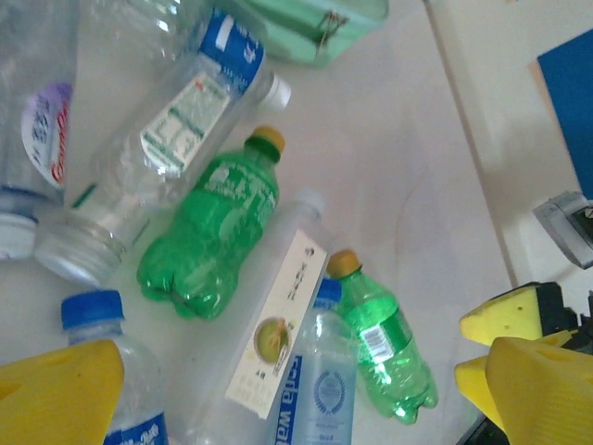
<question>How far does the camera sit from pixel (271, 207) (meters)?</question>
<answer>Around 0.266m.</answer>
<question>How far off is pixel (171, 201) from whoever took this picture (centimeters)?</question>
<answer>Around 22.7cm.</answer>
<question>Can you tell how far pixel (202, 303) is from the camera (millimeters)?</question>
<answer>Around 223mm.</answer>
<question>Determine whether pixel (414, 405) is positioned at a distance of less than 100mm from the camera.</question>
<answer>No.</answer>
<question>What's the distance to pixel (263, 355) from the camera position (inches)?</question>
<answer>Around 8.9in.</answer>
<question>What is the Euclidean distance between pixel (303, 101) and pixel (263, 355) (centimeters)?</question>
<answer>Around 27.8cm.</answer>
